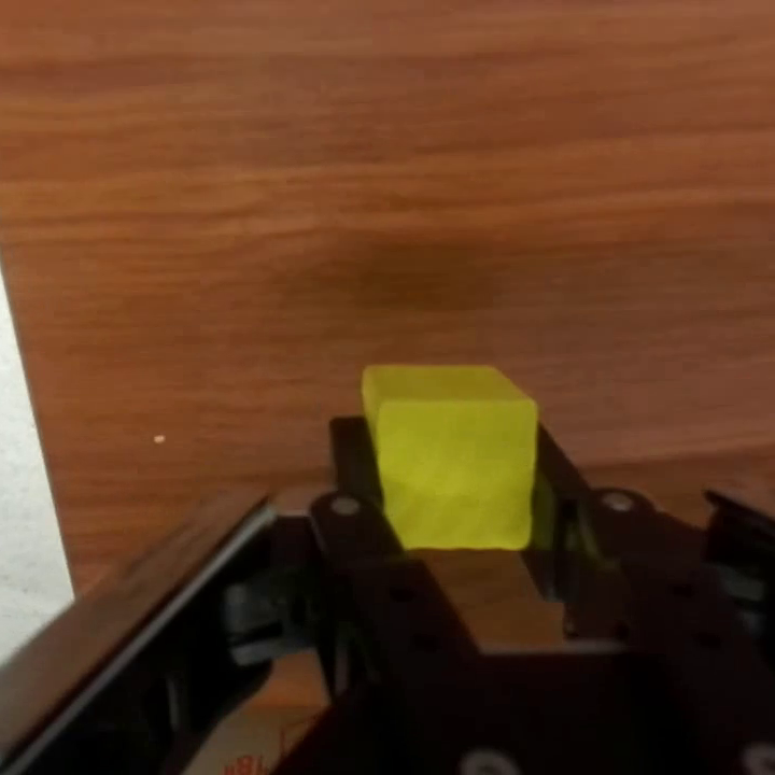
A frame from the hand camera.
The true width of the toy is 29 mm.
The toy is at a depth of 143 mm.
